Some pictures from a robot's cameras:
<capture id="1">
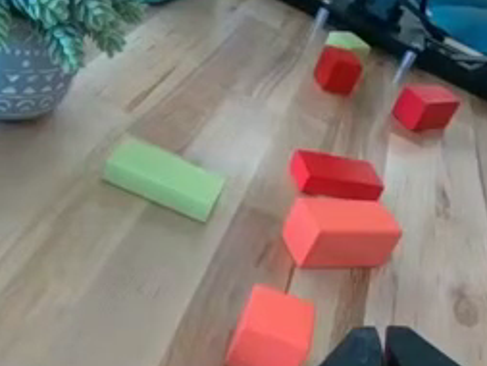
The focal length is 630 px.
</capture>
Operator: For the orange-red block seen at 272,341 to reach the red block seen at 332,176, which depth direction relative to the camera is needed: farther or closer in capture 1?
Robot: Farther.
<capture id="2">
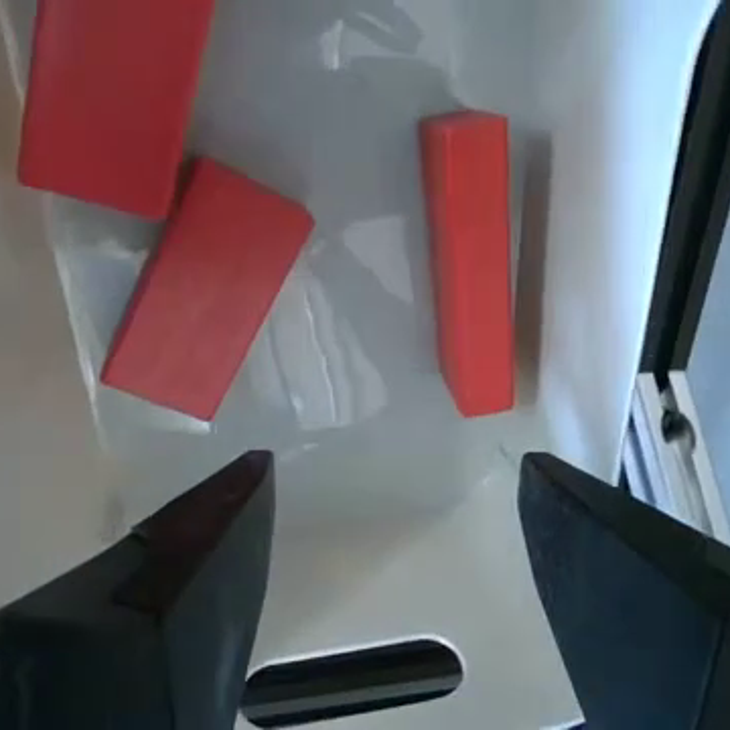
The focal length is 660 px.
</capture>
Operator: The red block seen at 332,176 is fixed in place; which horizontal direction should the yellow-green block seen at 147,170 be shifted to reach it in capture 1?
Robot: Right.
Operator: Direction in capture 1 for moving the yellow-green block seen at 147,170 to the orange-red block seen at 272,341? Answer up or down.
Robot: Down.
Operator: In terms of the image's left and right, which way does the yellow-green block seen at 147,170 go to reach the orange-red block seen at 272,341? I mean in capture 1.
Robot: Right.
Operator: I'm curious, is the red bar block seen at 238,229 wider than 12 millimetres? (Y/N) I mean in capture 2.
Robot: Y.
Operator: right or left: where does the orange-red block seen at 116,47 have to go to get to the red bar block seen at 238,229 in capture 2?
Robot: Right.
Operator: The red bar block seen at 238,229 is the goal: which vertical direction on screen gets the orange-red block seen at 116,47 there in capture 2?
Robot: Down.
